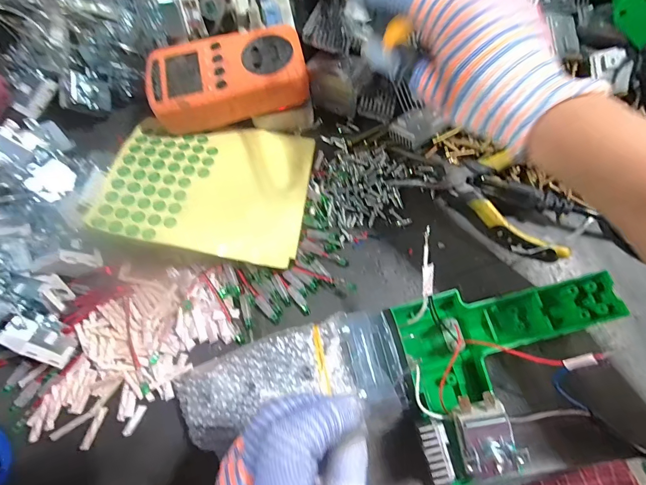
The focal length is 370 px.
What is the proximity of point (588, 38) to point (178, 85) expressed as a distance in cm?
34.3

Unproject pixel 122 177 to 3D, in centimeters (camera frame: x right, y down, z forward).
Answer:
(-15.9, -5.1, 29.5)

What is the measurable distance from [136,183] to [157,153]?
0.106 feet

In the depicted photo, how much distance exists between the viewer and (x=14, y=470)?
27.3cm

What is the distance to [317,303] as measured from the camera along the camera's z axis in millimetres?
297

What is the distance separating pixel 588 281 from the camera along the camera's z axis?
256 mm

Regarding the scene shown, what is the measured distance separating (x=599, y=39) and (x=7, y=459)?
57.3cm

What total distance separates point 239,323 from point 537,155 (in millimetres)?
232

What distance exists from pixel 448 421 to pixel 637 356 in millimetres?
159

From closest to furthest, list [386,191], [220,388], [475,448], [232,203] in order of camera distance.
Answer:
[475,448] < [220,388] < [232,203] < [386,191]

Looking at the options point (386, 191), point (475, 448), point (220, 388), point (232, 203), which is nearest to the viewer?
point (475, 448)

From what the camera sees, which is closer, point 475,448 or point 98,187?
point 475,448

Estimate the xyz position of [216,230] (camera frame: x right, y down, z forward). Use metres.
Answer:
(-0.081, -0.009, 0.285)

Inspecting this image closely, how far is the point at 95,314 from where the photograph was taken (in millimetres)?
300

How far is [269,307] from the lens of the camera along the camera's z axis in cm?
29.4

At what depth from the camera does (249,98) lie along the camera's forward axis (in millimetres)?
299

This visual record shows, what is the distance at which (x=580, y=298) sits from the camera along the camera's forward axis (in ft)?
0.860

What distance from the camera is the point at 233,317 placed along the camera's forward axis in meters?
0.292

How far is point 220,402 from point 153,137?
22.2cm

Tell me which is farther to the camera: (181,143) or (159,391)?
(181,143)

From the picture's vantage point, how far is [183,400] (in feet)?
0.882

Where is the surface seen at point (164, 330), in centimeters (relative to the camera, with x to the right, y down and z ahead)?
(-12.4, 6.9, 29.1)

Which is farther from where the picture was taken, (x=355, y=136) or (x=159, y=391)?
(x=355, y=136)
